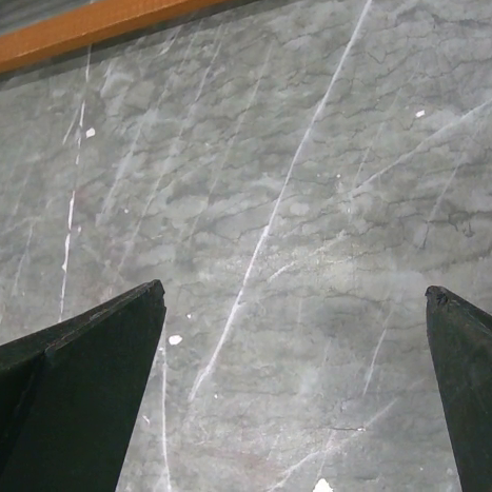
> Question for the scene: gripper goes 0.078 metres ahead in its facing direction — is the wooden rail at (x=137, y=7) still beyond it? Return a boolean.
true
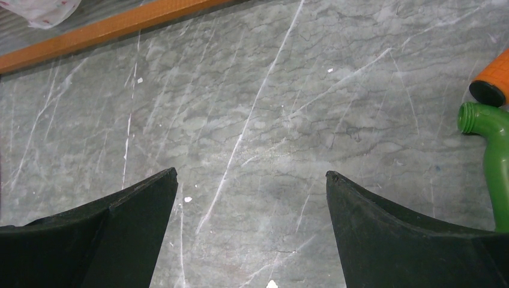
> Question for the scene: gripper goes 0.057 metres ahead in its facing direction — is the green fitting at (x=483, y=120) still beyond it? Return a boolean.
false
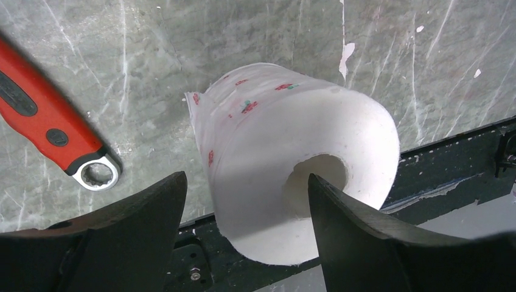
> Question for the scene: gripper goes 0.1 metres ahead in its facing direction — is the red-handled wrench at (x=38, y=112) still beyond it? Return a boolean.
false
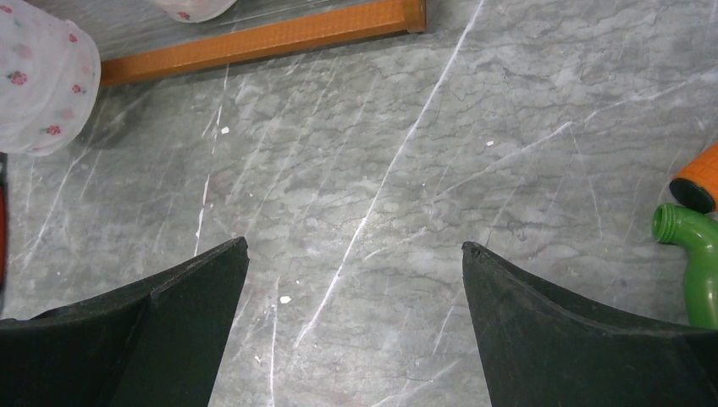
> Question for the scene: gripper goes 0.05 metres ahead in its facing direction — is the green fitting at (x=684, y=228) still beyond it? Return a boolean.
false
